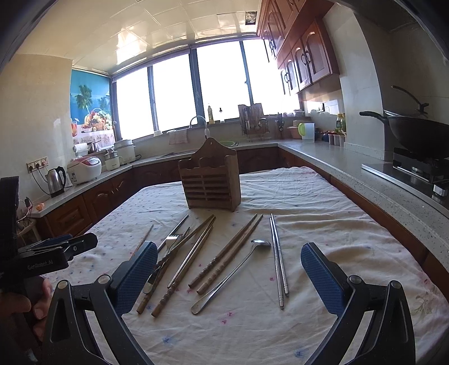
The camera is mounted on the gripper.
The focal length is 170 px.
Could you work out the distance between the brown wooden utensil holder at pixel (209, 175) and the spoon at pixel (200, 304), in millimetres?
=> 300 mm.
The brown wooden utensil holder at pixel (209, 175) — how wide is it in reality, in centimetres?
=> 15.5 cm.
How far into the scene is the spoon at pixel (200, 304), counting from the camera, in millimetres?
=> 185 mm.
